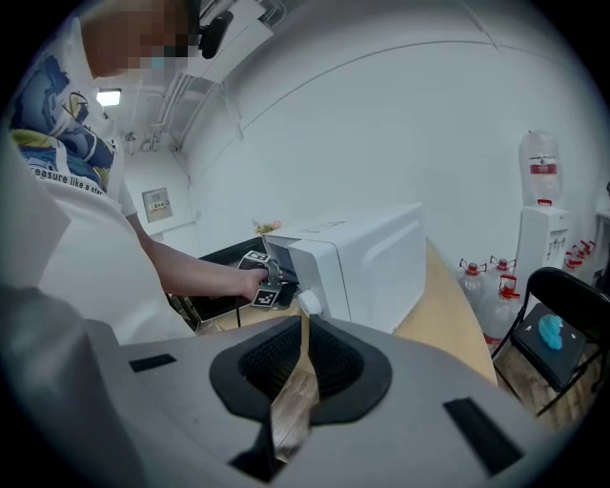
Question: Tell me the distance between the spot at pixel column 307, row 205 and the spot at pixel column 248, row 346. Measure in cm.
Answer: About 116.9 centimetres apart.

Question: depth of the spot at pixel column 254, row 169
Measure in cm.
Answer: About 135.5 centimetres from the camera.

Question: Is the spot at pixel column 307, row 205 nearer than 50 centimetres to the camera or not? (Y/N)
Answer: N

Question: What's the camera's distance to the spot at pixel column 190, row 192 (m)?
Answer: I'd say 2.302 metres.

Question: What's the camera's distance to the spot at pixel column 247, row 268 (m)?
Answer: Its depth is about 0.365 metres.

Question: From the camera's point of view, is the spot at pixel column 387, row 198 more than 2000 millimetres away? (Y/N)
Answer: N

